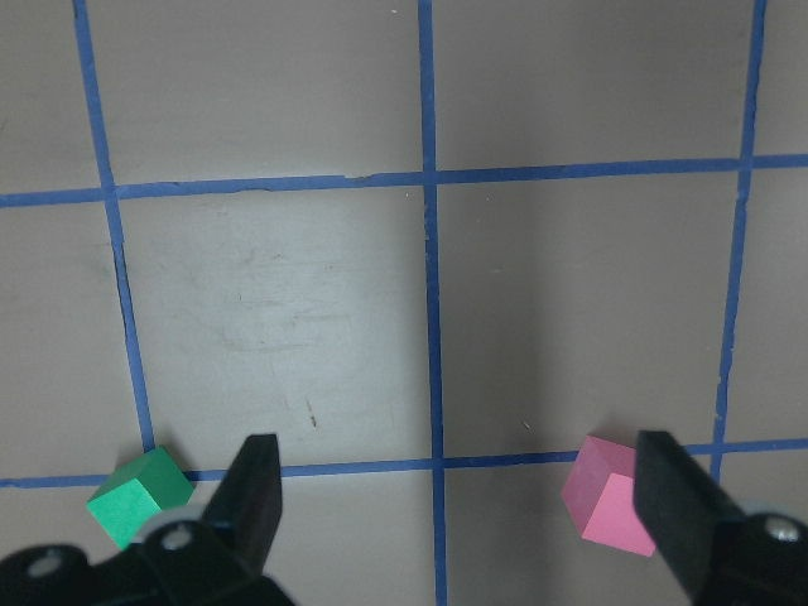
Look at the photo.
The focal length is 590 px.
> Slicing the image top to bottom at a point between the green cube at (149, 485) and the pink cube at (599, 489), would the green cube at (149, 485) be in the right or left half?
Left
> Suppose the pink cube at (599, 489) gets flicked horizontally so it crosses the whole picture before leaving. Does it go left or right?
Left
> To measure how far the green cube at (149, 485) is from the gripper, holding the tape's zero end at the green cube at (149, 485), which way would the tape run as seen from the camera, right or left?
Right
